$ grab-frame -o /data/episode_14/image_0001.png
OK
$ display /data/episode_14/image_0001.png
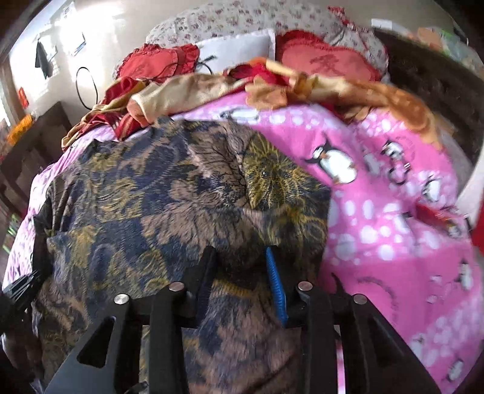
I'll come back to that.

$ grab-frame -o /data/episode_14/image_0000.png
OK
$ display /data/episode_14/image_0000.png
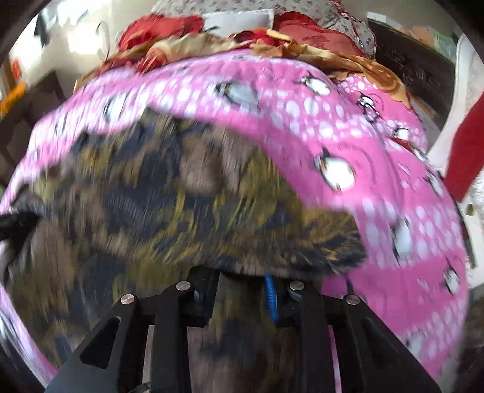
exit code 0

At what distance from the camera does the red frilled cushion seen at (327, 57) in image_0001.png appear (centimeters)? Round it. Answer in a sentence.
From the lens, the red frilled cushion seen at (327, 57) in image_0001.png is about 46 cm away.

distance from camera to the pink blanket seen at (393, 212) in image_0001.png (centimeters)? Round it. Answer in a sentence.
The depth of the pink blanket seen at (393, 212) in image_0001.png is 12 cm.

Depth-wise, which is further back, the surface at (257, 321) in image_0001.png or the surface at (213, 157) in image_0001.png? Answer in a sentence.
When the surface at (257, 321) in image_0001.png and the surface at (213, 157) in image_0001.png are compared by camera distance, the farther is the surface at (213, 157) in image_0001.png.

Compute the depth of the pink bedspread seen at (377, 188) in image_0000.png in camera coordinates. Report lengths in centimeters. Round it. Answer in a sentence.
The distance from the camera to the pink bedspread seen at (377, 188) in image_0000.png is 16 cm.

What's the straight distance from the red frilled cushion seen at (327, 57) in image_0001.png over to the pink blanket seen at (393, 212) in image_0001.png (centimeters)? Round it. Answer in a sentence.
The straight-line distance between the red frilled cushion seen at (327, 57) in image_0001.png and the pink blanket seen at (393, 212) in image_0001.png is 64 cm.

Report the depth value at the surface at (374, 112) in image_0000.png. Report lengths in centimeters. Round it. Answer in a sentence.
From where the picture was taken, the surface at (374, 112) in image_0000.png is about 28 cm away.

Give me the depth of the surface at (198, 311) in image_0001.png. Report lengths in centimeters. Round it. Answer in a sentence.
The surface at (198, 311) in image_0001.png has a depth from the camera of 7 cm.

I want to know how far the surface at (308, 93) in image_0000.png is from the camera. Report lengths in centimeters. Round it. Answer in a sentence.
From the lens, the surface at (308, 93) in image_0000.png is about 21 cm away.

